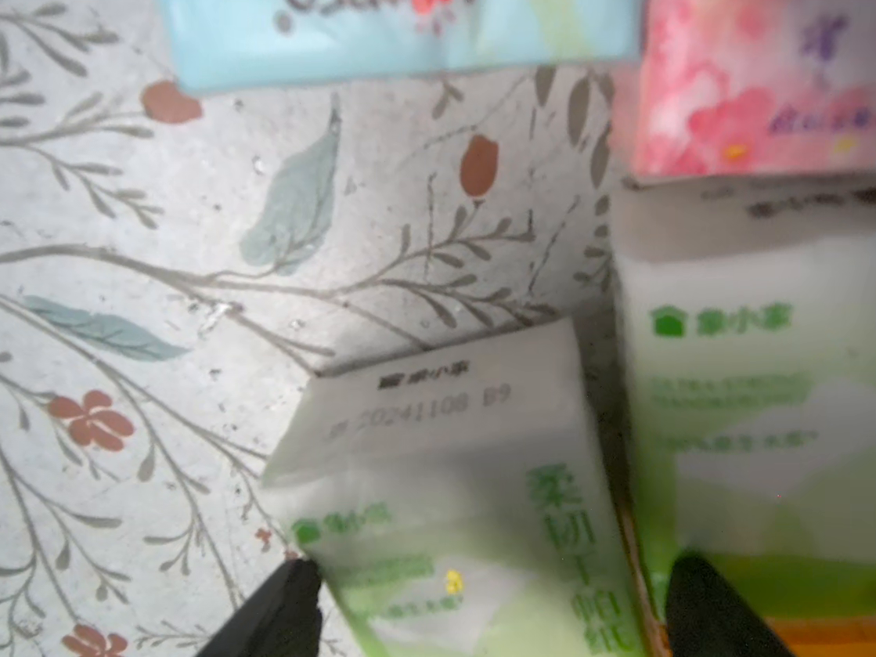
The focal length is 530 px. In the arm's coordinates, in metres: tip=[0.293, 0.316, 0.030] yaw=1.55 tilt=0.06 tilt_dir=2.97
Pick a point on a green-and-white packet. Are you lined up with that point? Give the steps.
Green-and-white packet: pixel (472, 561)
Going straight down, the gripper lands at: (504, 587)
Offset right in the image ≈ -0.006 m
Offset up in the image ≈ 0.012 m
Image right, in the arm's axes = (cos(yaw), sin(yaw)) = (cos(1.55), sin(1.55)) = (0.021, 1.000)
Image up, in the arm's axes = (-sin(yaw), cos(yaw)) = (-1.000, 0.021)
Move = offset right × image right + offset up × image up = -0.006 × (0.021, 1.000) + 0.012 × (-1.000, 0.021) = (-0.012, -0.006) m
Target = tip + move = (0.293, 0.316) + (-0.012, -0.006) = (0.281, 0.310) m
Distance to move = √((-0.012)² + (-0.006)²) = 0.013 m
Lined up (within 0.02 m)? 0.013 < 0.02, so yes
